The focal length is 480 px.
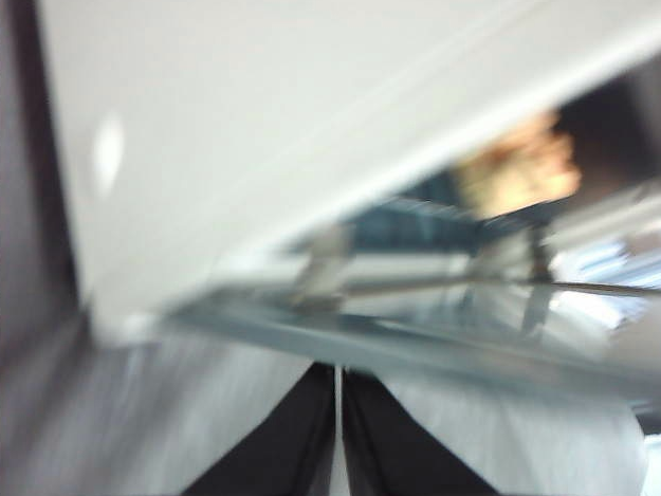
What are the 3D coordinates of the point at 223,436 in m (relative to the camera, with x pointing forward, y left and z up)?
(0.210, 0.046, -0.082)

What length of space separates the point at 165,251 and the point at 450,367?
0.257 feet

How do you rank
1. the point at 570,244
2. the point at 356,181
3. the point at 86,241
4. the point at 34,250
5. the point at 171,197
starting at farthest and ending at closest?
the point at 570,244
the point at 34,250
the point at 86,241
the point at 171,197
the point at 356,181

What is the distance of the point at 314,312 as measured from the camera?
136 mm

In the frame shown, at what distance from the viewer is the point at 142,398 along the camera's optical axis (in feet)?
0.622

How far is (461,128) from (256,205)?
4.9 centimetres

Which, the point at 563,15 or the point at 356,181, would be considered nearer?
the point at 563,15

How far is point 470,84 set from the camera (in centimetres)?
8.3

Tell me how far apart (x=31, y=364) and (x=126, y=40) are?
111 mm

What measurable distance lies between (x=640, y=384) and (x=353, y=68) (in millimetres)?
111

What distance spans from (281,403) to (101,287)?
80mm

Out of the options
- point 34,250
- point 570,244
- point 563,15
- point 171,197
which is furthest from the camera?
point 570,244

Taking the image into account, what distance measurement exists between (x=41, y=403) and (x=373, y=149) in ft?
0.475

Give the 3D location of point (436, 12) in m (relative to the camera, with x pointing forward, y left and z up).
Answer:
(0.085, -0.019, 0.042)

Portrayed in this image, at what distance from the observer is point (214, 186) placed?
11.6 cm

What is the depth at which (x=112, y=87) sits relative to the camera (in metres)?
0.140

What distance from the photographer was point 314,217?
10.3 centimetres

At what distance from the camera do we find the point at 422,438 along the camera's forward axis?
0.256 feet

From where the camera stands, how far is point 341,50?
0.097 metres

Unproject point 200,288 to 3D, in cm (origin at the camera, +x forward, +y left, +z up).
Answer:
(12.6, 3.4, -1.0)

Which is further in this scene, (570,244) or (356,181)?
(570,244)

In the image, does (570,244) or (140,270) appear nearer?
(140,270)

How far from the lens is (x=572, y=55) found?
76mm
